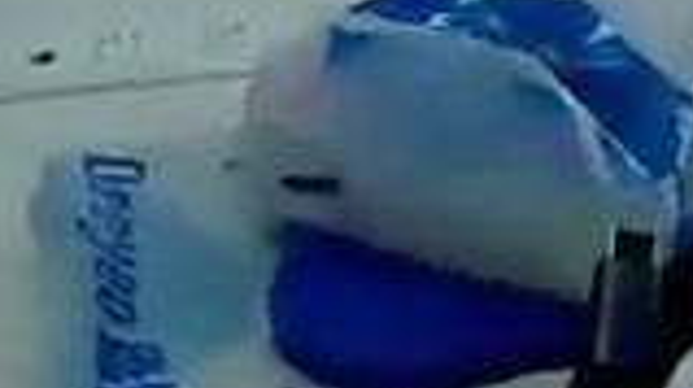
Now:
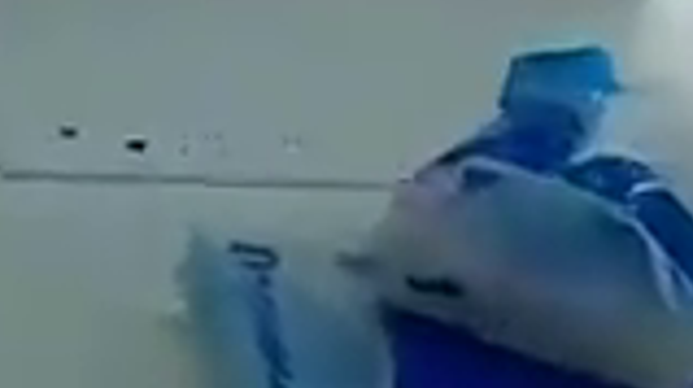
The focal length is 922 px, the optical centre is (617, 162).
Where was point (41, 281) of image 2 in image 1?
out of view
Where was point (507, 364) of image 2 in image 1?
[407, 277]
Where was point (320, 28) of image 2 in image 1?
out of view
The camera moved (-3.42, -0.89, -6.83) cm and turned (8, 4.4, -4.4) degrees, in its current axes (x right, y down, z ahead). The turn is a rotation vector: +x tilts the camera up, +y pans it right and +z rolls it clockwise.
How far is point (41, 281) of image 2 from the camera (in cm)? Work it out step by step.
Match in image 1: out of view, so can't triangulate
Depth ≈ 25.7 cm
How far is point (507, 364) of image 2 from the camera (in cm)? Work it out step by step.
Match in image 1: (407, 277)
Lens distortion: small
Corrected for the turn = (407, 277) rotated by (-8, -4.4, 4.4) degrees = (310, 395)
Shift in x = 310 - 507 = -197 px
Pixels from centre = 310 - 617 = -307 px
Depth = (focal length · move right - pixels from centre · move ahead) / shift = (922 · (-3.42) - (-307) · (-6.83)) / (-197) = (-3153.24 - 2096.81) / (-197) = -5250.05 / (-197) = 26.7 cm
